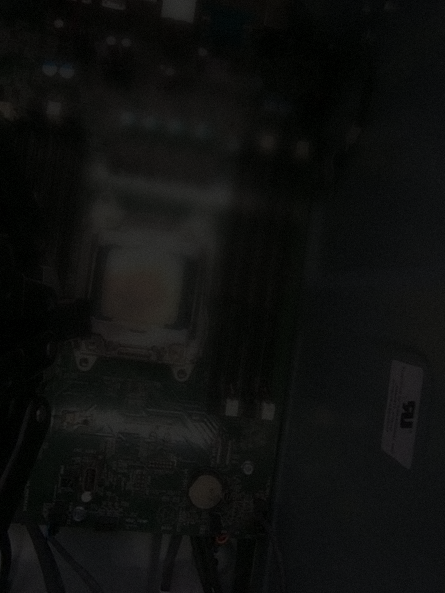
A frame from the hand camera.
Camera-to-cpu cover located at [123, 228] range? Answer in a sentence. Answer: The depth is 21.0 cm.
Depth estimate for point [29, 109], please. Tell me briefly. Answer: Approximately 18.9 cm.
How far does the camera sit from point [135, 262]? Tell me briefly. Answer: Estimated at 20.7 cm.
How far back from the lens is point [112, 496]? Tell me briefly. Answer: 21.5 cm, roughly.
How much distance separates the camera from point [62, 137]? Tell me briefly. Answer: Estimated at 20.4 cm.
